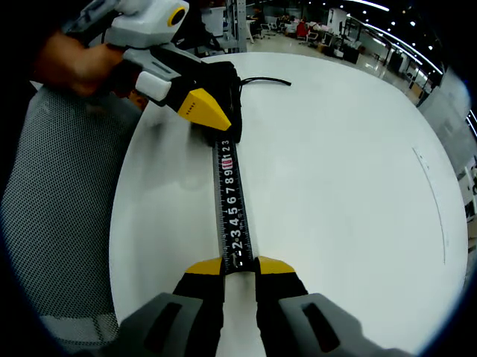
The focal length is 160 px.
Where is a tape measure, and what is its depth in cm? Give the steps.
Position in the image: (232, 224)
Opposite edges: (216, 205), (244, 201)
Apparent size = sqrt((244 - 216)^2 + (205 - 201)^2) = 28 px
Actual size ≈ 2.4 cm
Depth = focal length * actual size / apparent size = 160 * 2.4 / 28 = 13.7 cm
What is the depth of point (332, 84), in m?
0.281
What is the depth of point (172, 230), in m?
0.141
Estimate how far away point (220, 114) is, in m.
0.132
